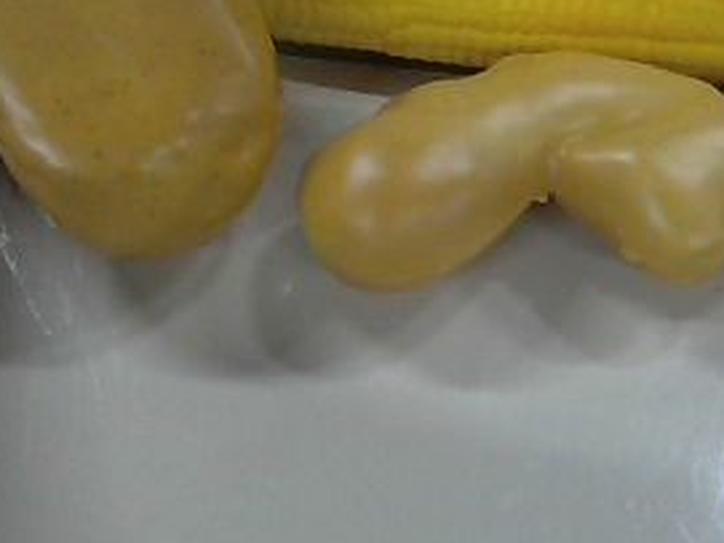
Prompt: the depth at the point at x=717, y=244 in centimeters? Round it. Tell me briefly.
Response: Maybe 23 centimetres.

Prompt: Roughly how far is the point at x=177, y=480 from the point at x=538, y=196 in the actual scene in centimeters? Round it. Tell me briefly.
Response: Somewhere around 9 centimetres.

Prompt: Camera distance of the point at x=241, y=512 in centimeters? Round it. Tell me briefly.
Response: About 23 centimetres.

Prompt: the point at x=316, y=453 further than 10 centimetres from cam
Response: yes

